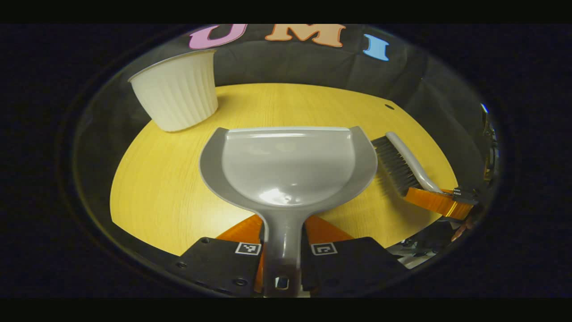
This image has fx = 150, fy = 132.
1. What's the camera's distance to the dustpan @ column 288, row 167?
Around 17.3 cm.
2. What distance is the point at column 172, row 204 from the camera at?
I'd estimate 13.9 cm.
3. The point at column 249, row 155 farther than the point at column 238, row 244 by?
Roughly 11.2 cm.
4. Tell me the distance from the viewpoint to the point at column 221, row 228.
Roughly 13.0 cm from the viewpoint.
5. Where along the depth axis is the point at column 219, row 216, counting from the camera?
It's roughly 13.9 cm from the lens.
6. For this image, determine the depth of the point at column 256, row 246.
Maybe 7.2 cm.
